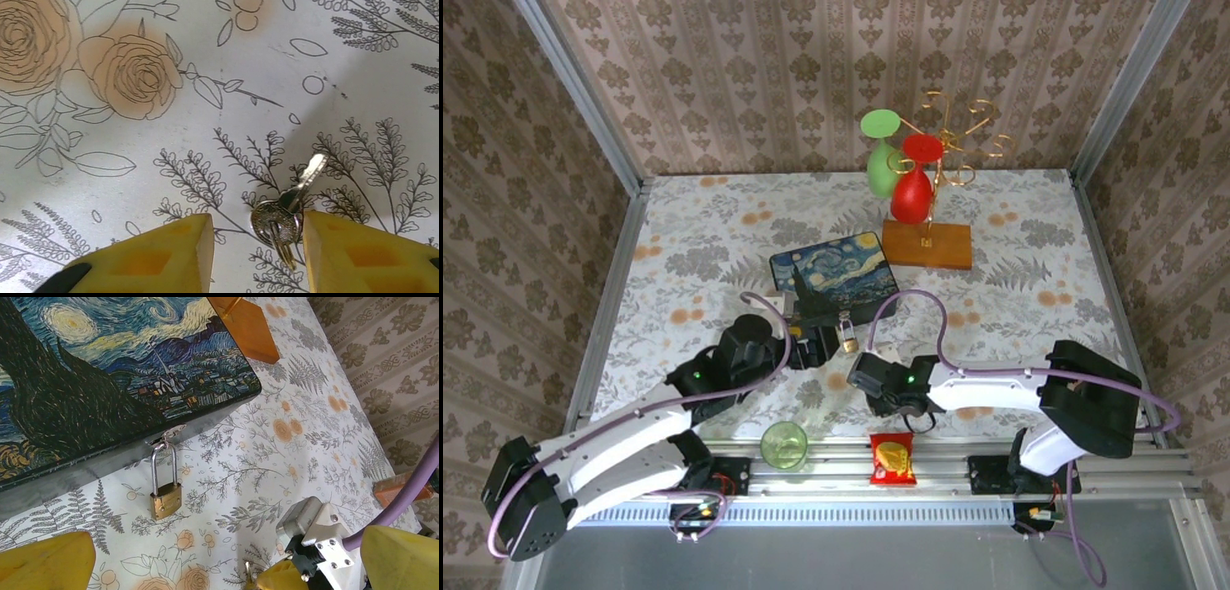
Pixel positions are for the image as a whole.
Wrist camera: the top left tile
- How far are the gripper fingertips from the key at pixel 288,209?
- Around 1.1 cm to the key at pixel 288,209.
